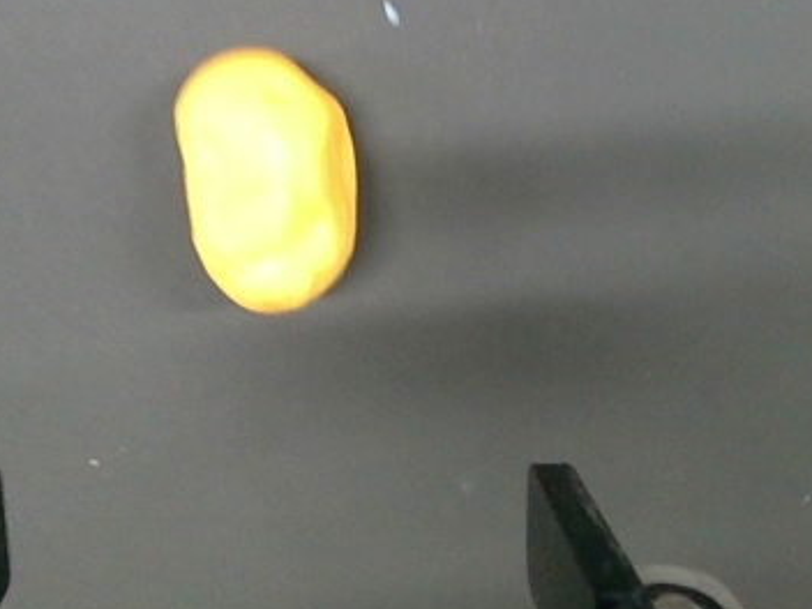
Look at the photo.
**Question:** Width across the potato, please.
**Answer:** 6.3 centimeters

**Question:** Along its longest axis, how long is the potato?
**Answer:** 9.4 centimeters

